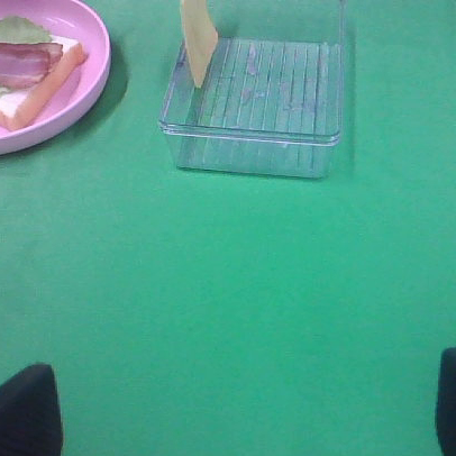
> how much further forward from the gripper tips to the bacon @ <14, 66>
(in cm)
40.0 cm
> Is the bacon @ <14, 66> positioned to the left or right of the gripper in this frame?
left
